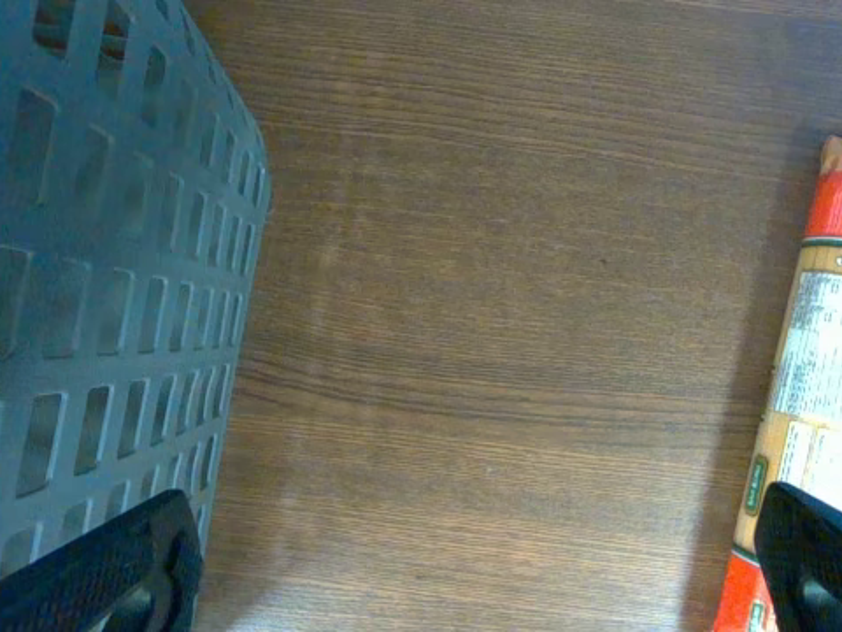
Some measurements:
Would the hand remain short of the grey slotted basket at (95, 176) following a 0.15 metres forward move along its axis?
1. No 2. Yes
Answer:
1. No
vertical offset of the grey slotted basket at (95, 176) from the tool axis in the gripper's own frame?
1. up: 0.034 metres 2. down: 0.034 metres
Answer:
1. up: 0.034 metres
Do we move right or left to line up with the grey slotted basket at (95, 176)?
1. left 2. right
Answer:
1. left
